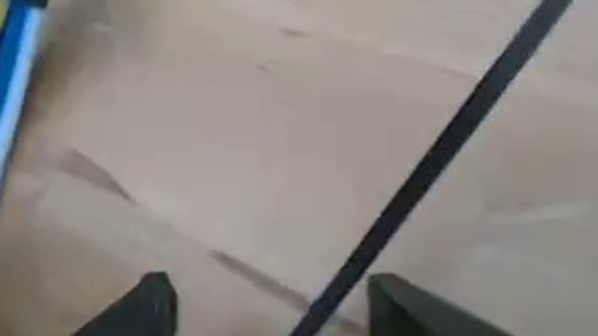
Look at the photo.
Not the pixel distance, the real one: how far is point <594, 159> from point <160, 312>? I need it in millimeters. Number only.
68
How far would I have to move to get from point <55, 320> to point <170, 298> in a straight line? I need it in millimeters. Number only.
40
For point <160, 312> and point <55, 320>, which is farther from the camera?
point <55, 320>
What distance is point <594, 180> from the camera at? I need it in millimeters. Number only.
102
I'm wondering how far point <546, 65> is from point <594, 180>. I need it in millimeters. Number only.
21
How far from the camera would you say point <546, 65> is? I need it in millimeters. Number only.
110
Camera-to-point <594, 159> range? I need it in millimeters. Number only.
103
